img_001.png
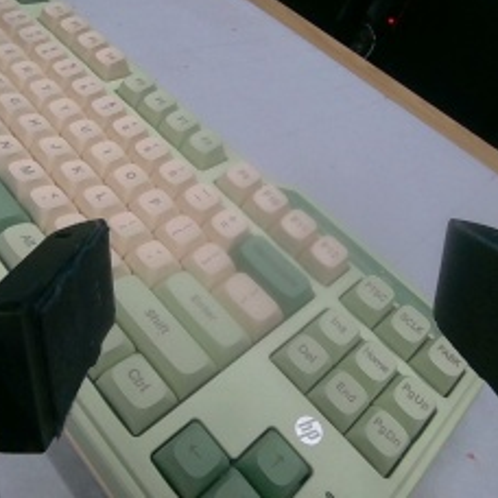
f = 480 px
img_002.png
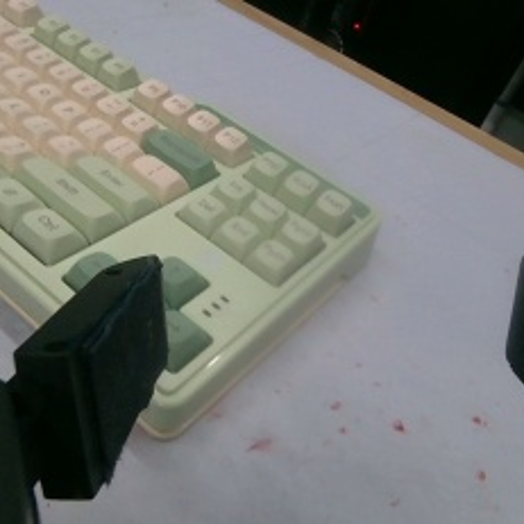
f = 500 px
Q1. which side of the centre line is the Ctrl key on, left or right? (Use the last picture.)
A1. left

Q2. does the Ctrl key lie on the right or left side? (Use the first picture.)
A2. left

